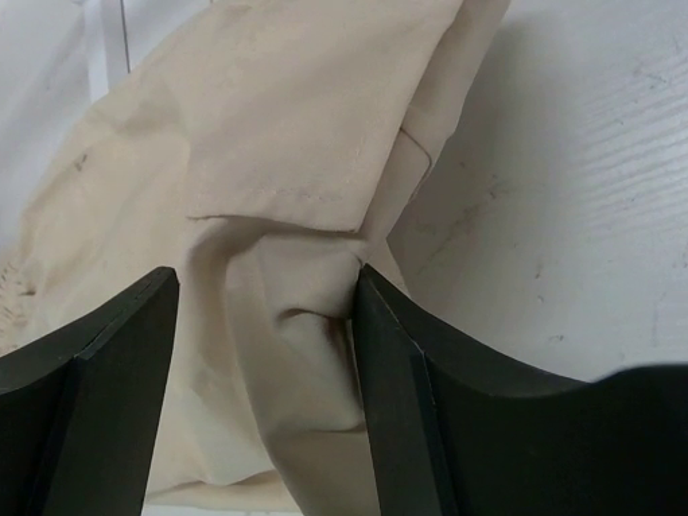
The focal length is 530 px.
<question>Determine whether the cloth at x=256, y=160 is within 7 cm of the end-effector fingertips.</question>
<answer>Yes</answer>
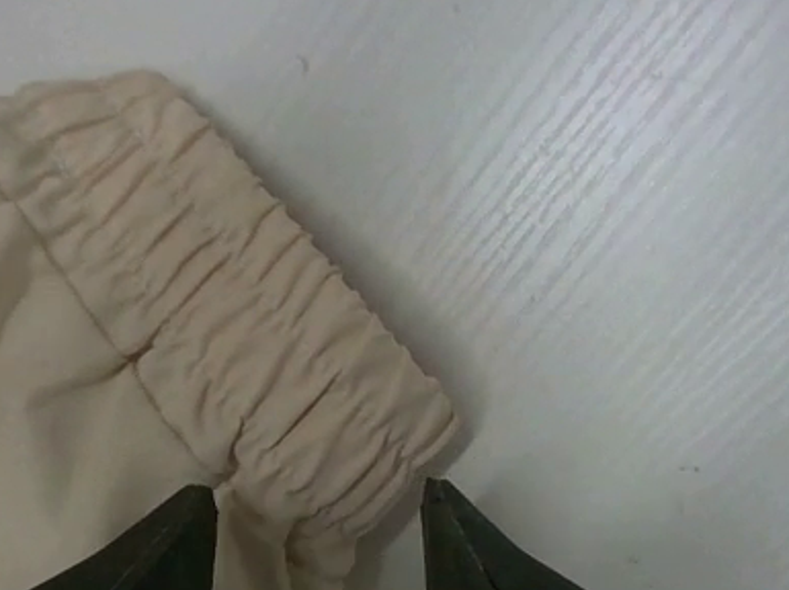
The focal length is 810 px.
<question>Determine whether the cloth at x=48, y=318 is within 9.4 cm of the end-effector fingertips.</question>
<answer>Yes</answer>
